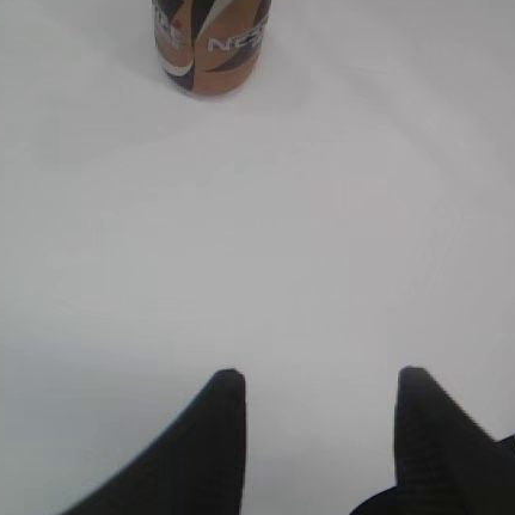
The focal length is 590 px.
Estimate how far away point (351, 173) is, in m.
0.355
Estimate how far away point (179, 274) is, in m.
0.322
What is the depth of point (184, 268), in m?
0.323
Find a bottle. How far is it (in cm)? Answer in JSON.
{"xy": [208, 30], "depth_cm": 27.5}
